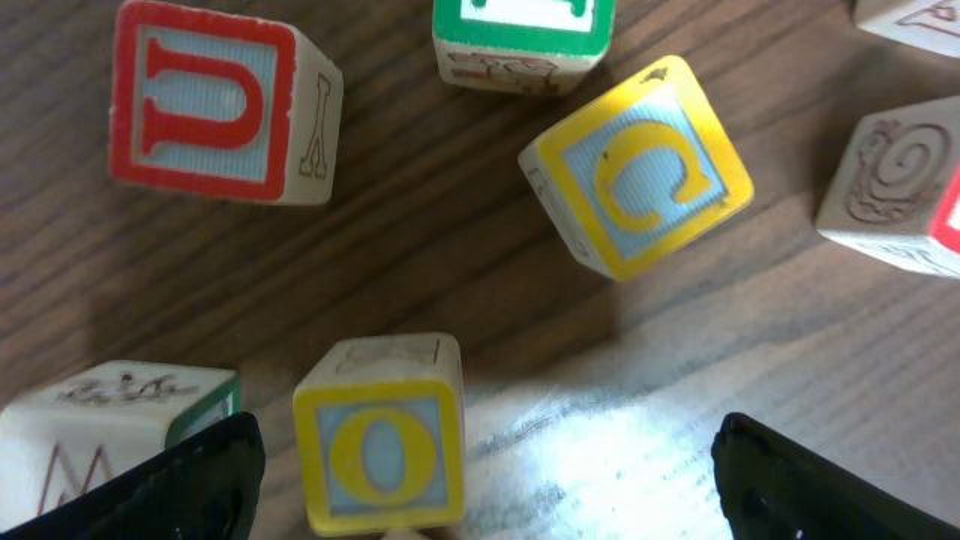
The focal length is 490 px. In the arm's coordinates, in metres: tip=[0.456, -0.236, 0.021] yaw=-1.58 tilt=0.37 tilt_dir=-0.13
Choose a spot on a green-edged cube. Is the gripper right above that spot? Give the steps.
Green-edged cube: at (104, 435)
Where the gripper would land: (477, 427)
Error right in the picture ≈ -0.068 m
Error up in the picture ≈ 0.003 m
Picture right, in the arm's axes = (cos(yaw), sin(yaw)) = (cos(-1.58), sin(-1.58)) = (-0.009, -1.000)
Picture up, in the arm's axes = (-sin(yaw), cos(yaw)) = (1.000, -0.009)
Move = error right × picture right + error up × picture up = -0.068 × (-0.009, -1.000) + 0.003 × (1.000, -0.009) = (0.004, 0.068) m
Goal = tip + move = (0.456, -0.236) + (0.004, 0.068) = (0.460, -0.168) m
Length of the move = √(0.004² + 0.068²) = 0.068 m
Lined up (within 0.02 m)? 0.068 ≥ 0.02, so no
